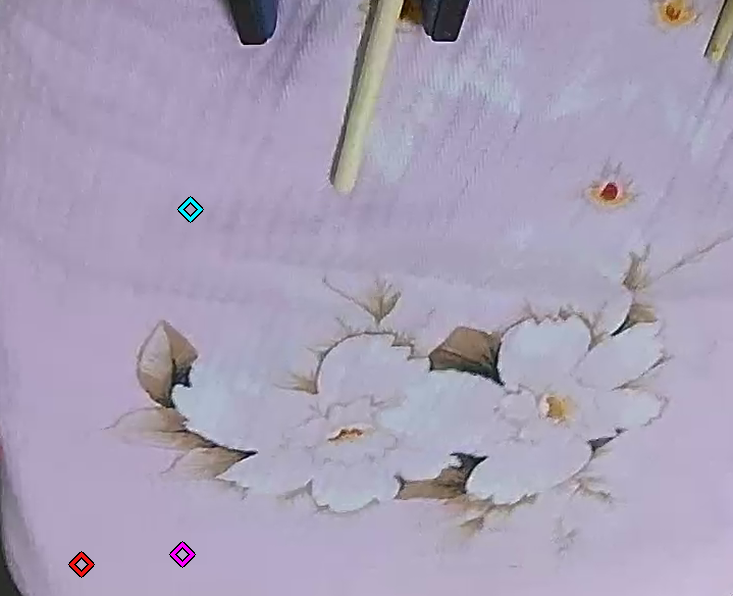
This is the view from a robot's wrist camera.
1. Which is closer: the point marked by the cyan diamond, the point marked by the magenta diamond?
the point marked by the cyan diamond
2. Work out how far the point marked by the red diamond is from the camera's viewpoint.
9.6 inches
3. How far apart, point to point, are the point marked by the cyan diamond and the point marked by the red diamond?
7.7 inches
